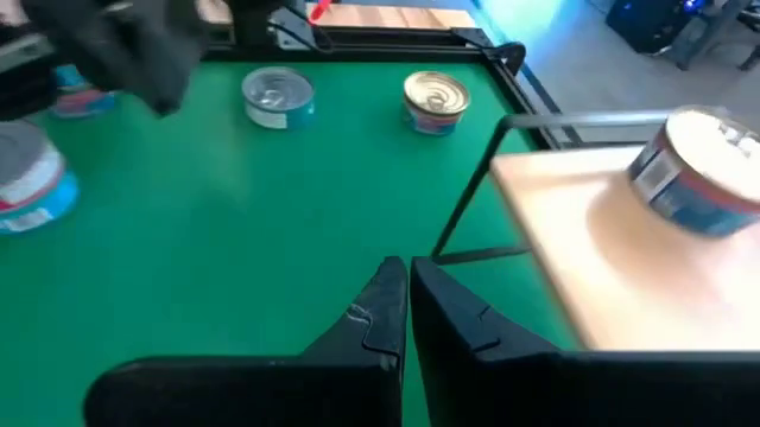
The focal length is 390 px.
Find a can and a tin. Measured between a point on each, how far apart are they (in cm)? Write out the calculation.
Can: pixel (278, 90), depth ≈ 46.4 cm
Tin: pixel (436, 96), depth ≈ 48.5 cm
Gap across the image ≈ 19.3 cm
Depth gap = 48.5 − 46.4 = 2.1 cm
Straight-line distance = √(gap across the image² + depth gap²) = √(19.3² + 2.1²) = 19.4 cm
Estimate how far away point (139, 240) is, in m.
0.351
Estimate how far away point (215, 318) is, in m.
0.319
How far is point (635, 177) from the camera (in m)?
0.272
